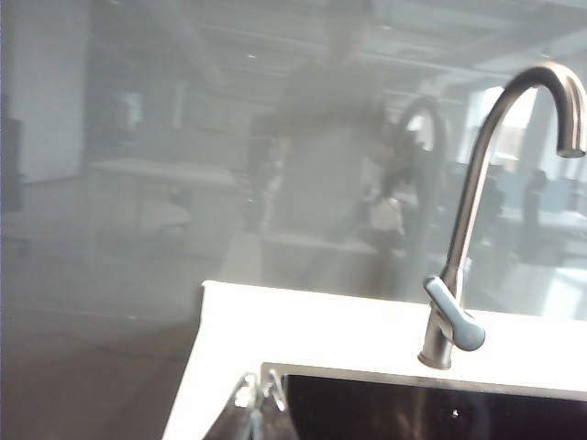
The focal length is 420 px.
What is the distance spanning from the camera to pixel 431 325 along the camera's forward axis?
57.8 centimetres

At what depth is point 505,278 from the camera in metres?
0.669

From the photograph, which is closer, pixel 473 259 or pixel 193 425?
pixel 193 425

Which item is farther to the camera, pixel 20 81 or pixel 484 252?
pixel 484 252

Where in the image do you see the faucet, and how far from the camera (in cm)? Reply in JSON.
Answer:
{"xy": [468, 228], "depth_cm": 55.0}

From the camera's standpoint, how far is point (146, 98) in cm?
58.6

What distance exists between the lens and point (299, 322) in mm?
640

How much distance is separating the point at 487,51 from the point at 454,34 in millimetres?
55

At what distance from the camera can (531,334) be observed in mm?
665

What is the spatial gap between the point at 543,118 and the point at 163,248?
1.973 ft

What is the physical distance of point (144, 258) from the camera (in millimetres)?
623

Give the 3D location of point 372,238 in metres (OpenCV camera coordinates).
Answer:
(0.111, 0.027, 0.644)

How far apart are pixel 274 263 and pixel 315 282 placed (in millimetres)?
72

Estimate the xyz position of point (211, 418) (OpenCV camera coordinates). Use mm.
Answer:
(-88, 194, 411)

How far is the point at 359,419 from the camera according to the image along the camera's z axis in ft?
1.683

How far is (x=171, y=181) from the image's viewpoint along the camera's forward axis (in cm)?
60.8

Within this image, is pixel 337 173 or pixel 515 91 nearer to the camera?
pixel 515 91

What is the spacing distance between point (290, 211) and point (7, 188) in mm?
402
